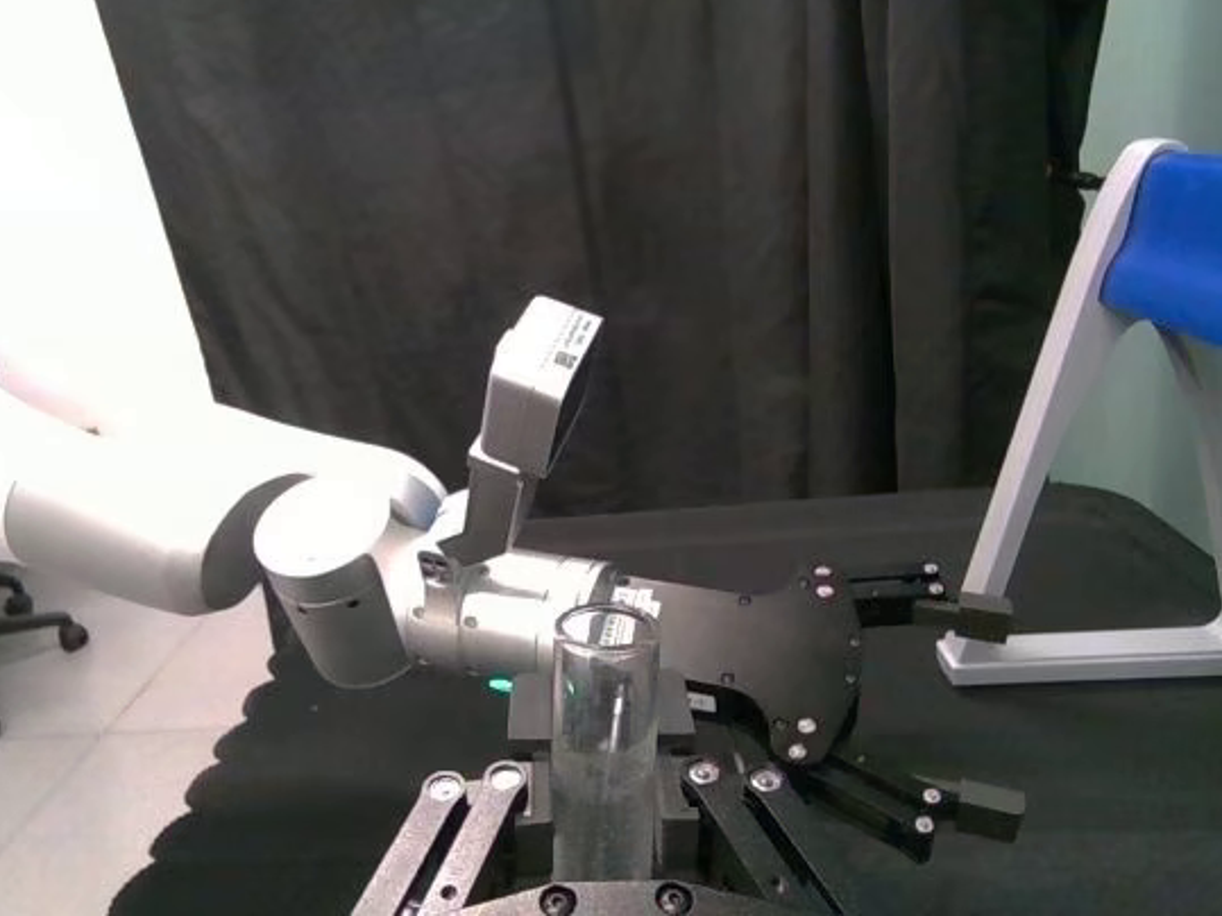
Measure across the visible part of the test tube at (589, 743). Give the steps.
Actual size ≈ 1.6 cm
Endpoints: (554, 742), (654, 745)
Apparent size = √((654 - 554)² + (745 - 742)²) = 100 px
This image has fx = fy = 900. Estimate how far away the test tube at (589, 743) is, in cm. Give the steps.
Distance = focal length × actual size / apparent size = 900 × 1.6 / 100 = 14.4 cm
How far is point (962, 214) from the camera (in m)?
0.76
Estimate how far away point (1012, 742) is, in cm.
43.2
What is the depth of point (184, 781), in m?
1.58
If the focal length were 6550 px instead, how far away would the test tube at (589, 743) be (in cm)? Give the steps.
Distance = focal length × actual size / apparent size = 6550 × 1.6 / 100 = 104.8 cm
